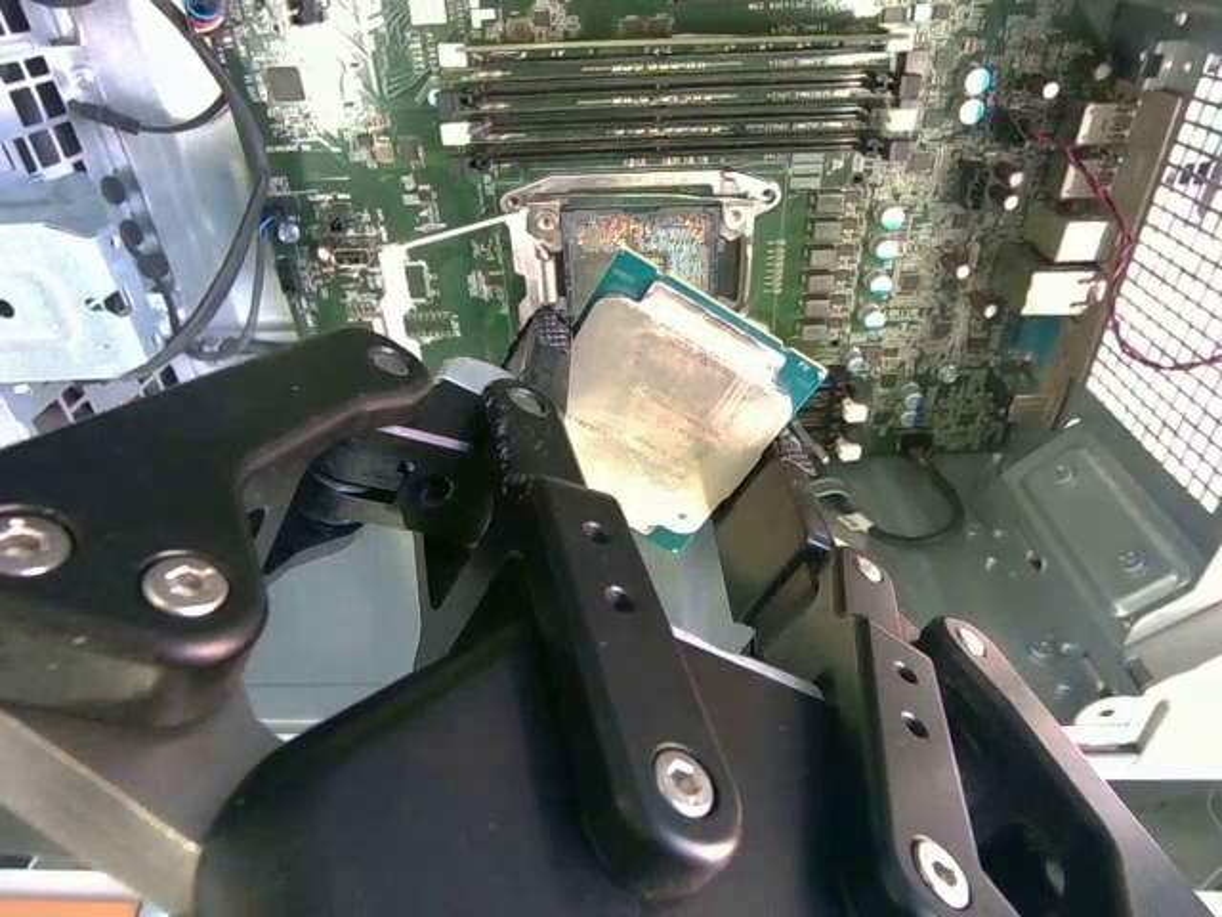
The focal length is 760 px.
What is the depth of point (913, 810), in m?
0.07
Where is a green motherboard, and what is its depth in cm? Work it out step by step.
Position in the image: (829, 163)
Opposite edges: (275, 227), (1096, 227)
Size in the image = 1096 - 275 = 821 px
Physical size: about 29.3 cm
Distance = focal length * physical size / size in the image = 760 * 29.3 / 821 = 27.1 cm
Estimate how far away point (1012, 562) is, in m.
0.28
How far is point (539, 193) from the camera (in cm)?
27.7
